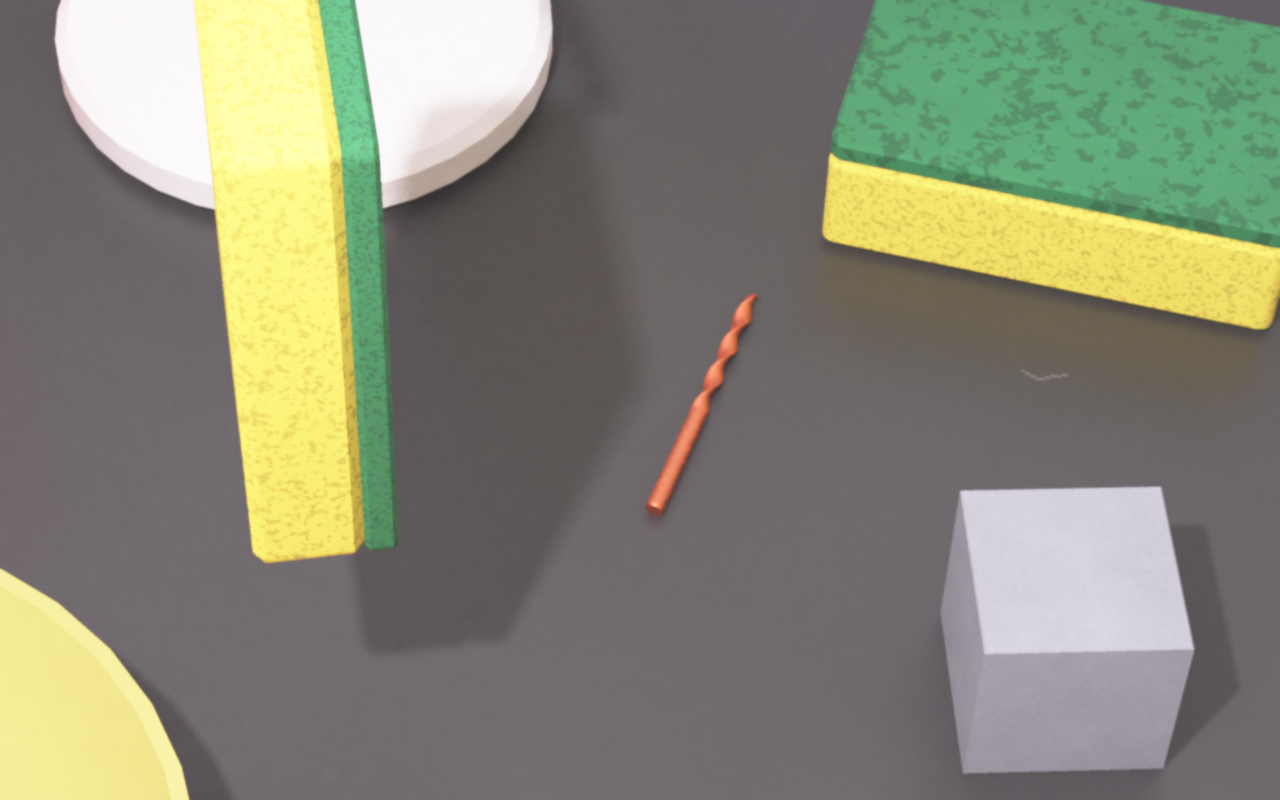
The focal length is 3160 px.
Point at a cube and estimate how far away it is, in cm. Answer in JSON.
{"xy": [1064, 629], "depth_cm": 60.9}
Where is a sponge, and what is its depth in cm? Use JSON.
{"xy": [302, 271], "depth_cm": 50.2}
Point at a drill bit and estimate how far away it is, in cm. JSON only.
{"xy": [697, 413], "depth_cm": 69.2}
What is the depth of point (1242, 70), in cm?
72.6
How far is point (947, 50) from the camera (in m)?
0.73
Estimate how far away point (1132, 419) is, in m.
0.70
